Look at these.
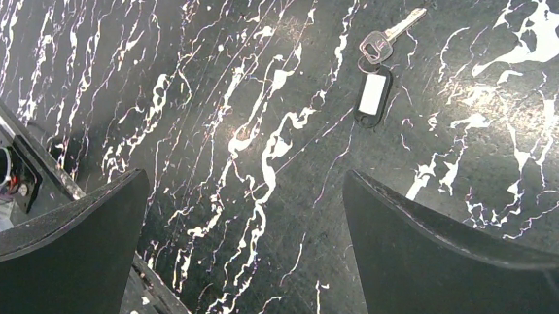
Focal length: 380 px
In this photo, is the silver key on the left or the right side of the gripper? Right.
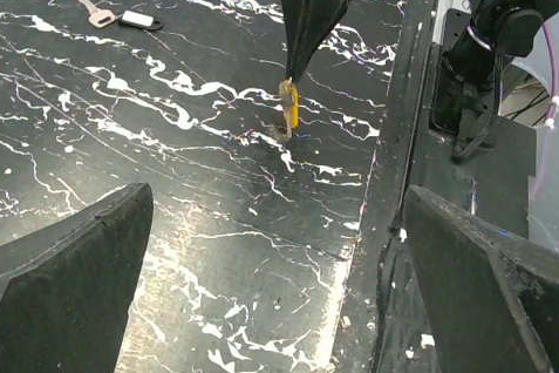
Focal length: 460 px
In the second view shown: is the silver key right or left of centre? Left.
